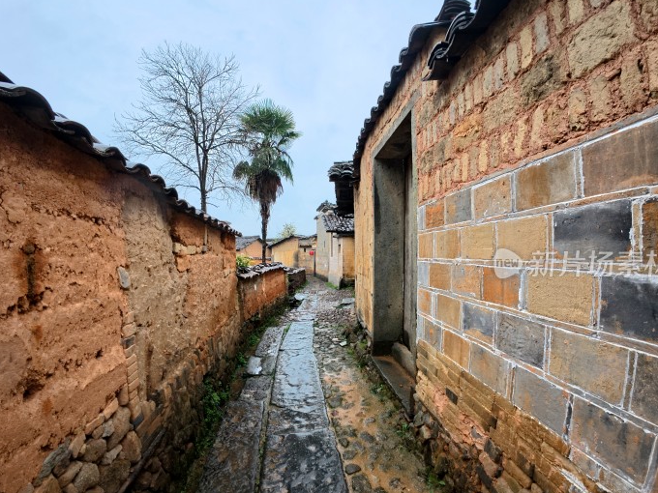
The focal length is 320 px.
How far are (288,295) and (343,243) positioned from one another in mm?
4007

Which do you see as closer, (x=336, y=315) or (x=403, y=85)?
(x=403, y=85)

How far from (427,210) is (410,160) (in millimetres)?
1816

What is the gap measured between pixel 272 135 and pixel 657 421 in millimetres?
14869

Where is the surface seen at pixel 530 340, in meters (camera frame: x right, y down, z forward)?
(0.99, 0.47, 1.59)

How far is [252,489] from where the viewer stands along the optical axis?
7.65ft

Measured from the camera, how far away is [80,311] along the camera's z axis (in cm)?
166

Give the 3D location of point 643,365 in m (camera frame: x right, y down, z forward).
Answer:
(1.06, 0.41, 1.09)

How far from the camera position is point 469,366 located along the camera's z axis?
82.3 inches

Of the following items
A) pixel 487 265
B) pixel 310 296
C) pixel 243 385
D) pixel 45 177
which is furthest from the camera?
pixel 310 296

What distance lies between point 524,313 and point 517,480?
881mm

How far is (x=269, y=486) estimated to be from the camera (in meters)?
2.37

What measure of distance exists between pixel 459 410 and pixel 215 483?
1948mm

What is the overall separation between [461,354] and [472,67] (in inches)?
73.3

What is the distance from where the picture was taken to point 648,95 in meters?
1.11

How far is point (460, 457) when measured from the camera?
215cm

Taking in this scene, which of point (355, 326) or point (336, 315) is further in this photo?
point (336, 315)

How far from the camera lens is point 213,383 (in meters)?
3.62

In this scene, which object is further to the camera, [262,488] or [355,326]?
[355,326]

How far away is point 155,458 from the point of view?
7.13 ft

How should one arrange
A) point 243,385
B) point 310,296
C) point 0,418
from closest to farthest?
point 0,418 → point 243,385 → point 310,296

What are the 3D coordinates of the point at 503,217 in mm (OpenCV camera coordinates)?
(958, -155, 1808)

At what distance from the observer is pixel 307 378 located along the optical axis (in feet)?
14.3
